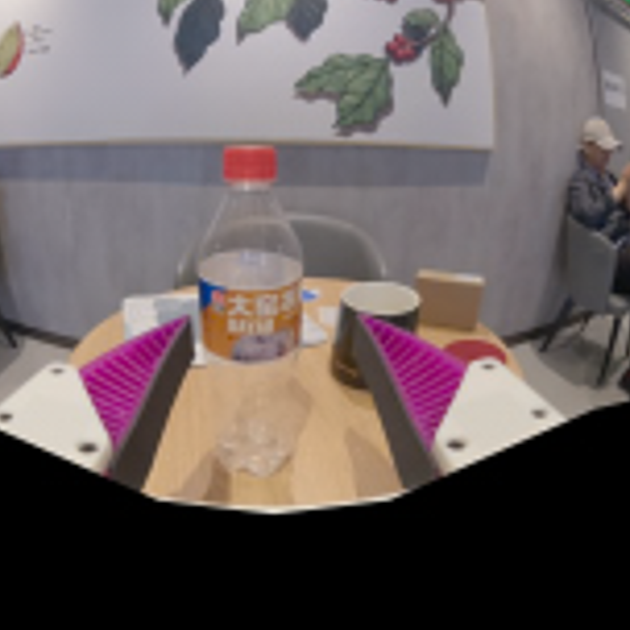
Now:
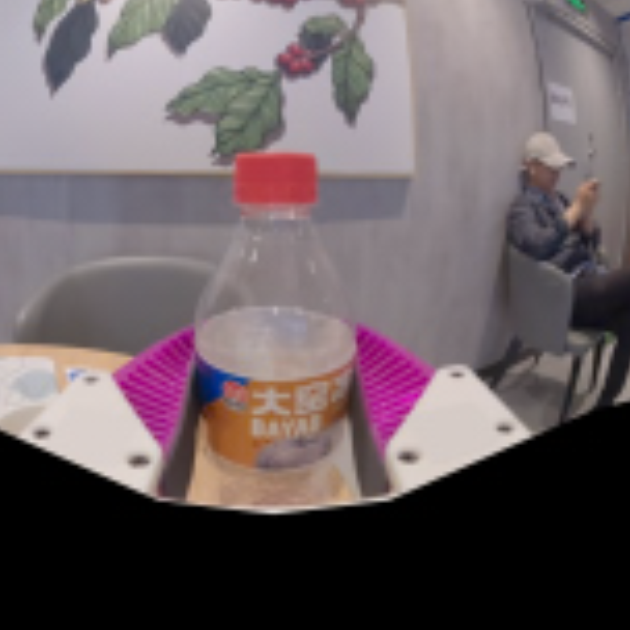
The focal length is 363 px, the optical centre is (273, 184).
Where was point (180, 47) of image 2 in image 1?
[303, 34]
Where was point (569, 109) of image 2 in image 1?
[620, 96]
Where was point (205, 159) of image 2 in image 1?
[328, 131]
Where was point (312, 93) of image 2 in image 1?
[415, 77]
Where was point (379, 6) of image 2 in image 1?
[465, 1]
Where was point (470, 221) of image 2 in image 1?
[537, 191]
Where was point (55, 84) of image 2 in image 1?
[188, 64]
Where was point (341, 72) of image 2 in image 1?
[437, 59]
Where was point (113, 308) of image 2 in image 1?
hidden
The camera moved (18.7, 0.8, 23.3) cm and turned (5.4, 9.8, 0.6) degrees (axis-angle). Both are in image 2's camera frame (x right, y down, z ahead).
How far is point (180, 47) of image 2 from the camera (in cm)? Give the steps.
In image 1: (303, 34)
Lens distortion: too large to triangulate
Depth by eye ~ 110.5 cm
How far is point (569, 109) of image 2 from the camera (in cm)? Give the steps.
In image 1: (620, 96)
Lens distortion: too large to triangulate
Depth by eye ~ 154.5 cm
